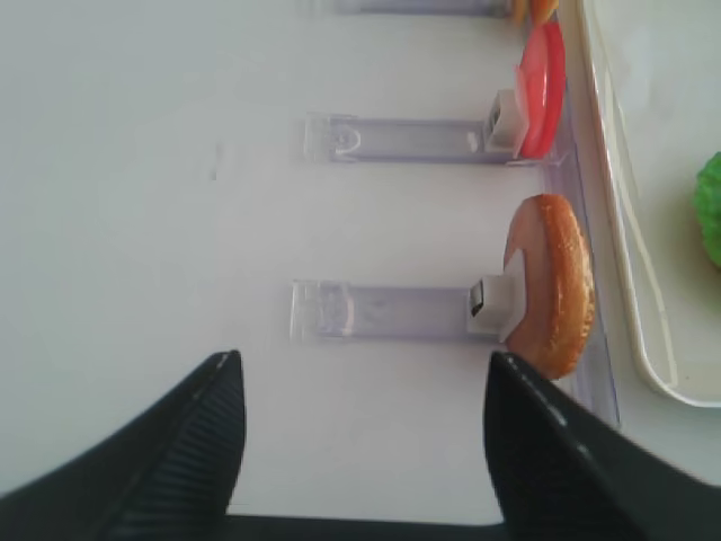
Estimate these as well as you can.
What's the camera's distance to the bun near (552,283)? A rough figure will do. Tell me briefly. Roughly 251mm from the viewpoint.
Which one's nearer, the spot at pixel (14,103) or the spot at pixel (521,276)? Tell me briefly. The closer one is the spot at pixel (521,276).
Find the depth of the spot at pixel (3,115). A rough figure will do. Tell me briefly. That's 402mm.
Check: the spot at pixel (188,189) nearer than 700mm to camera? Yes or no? yes
